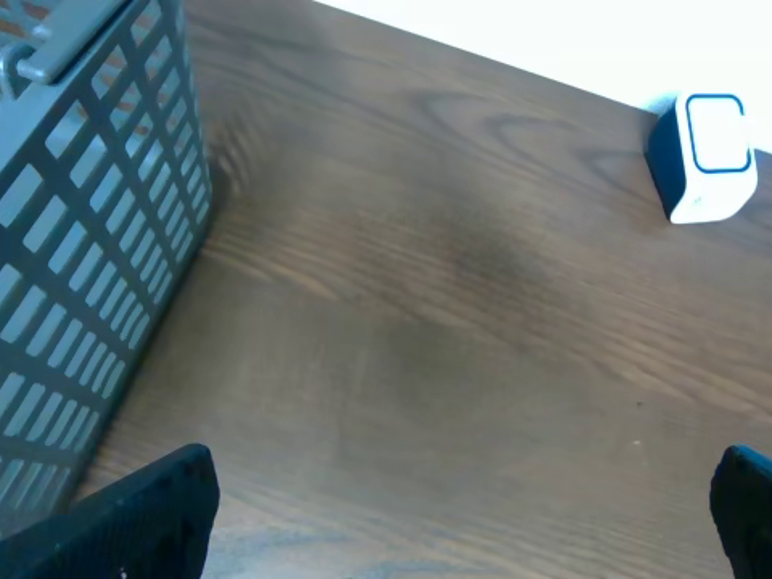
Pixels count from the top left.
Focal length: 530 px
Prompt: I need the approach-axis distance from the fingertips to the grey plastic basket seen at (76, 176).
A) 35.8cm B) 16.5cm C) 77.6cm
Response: B

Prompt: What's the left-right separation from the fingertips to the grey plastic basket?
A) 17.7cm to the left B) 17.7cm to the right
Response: A

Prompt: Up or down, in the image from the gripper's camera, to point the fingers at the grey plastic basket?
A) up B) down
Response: A

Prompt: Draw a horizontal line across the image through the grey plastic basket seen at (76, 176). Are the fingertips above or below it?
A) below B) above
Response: A

